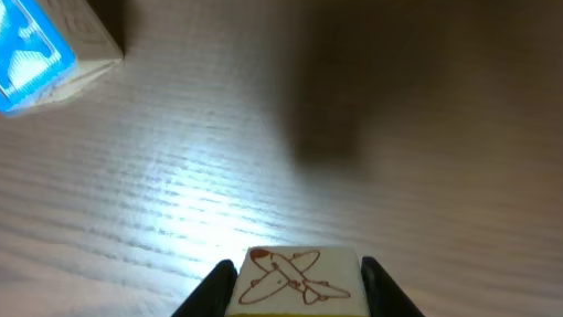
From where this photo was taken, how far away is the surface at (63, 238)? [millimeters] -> about 152 mm
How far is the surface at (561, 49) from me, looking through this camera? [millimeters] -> about 124 mm
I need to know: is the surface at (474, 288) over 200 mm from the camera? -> no
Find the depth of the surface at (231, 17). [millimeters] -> about 126 mm
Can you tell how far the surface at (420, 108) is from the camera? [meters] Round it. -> about 0.13 m
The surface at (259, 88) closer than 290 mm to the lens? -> yes
